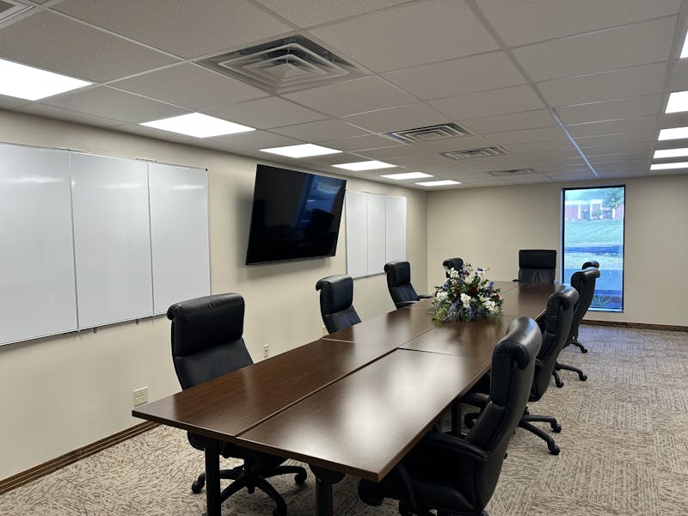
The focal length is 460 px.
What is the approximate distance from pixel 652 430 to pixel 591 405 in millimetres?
572

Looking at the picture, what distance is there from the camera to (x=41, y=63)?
7.11 ft

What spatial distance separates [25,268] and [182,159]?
1.63 metres

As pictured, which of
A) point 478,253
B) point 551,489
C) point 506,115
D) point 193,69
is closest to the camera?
point 193,69

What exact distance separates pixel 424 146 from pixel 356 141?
724mm

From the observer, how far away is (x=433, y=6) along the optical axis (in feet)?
5.62

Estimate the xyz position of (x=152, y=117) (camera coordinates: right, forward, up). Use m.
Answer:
(-1.33, 3.18, 0.98)

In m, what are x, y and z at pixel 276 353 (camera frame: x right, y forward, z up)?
(-0.78, 5.28, -1.10)

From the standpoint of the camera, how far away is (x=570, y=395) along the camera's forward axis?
4.45 m

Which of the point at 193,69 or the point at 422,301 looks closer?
the point at 193,69

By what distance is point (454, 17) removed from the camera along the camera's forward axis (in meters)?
1.80

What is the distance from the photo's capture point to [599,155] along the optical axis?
512cm

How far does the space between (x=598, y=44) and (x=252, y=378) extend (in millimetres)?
2367

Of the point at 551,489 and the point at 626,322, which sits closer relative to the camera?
the point at 551,489

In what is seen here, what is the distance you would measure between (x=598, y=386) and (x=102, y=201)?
16.0 ft

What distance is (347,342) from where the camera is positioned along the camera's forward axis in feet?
10.9

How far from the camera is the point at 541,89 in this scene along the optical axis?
8.91ft

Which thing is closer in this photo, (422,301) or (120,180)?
(120,180)

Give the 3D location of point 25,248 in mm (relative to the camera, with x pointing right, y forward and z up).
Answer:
(-2079, 2986, 65)

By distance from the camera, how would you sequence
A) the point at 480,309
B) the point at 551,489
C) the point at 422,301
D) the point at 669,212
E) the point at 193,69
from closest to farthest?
1. the point at 193,69
2. the point at 551,489
3. the point at 480,309
4. the point at 422,301
5. the point at 669,212

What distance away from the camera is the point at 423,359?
282cm

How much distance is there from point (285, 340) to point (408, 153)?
2.57 metres

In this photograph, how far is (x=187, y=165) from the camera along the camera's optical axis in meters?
4.18
